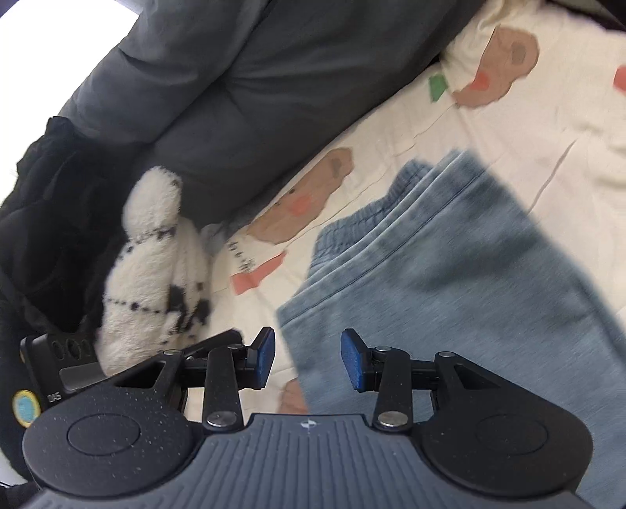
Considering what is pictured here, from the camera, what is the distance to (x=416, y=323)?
0.672ft

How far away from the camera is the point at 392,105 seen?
37.6cm

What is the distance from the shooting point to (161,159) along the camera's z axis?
1.388 ft

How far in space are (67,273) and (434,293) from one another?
51.9 cm

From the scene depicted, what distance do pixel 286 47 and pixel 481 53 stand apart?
0.867 feet

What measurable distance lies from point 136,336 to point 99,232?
0.624 ft

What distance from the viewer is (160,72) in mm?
315

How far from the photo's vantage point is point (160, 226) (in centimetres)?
40.1

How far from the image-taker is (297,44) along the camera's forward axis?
311 millimetres

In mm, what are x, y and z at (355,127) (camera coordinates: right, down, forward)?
(64, -215, 410)

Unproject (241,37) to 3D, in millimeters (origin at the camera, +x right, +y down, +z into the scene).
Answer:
(-101, -316, 299)

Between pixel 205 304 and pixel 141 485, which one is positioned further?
pixel 205 304

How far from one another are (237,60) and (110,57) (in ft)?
0.76

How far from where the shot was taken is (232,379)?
7.5cm

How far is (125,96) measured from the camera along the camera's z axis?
1.083 feet

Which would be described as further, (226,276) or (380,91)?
(226,276)

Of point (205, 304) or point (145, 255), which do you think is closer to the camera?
point (145, 255)
